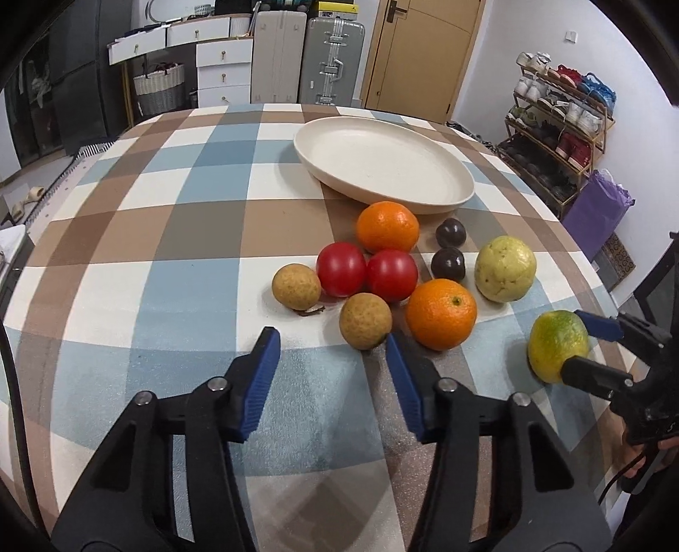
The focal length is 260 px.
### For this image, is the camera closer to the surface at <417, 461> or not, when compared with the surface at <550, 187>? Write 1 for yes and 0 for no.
1

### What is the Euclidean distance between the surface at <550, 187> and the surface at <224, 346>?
about 65.3 inches

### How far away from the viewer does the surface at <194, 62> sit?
about 43.8 inches

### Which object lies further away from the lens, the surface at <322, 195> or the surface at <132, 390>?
the surface at <322, 195>

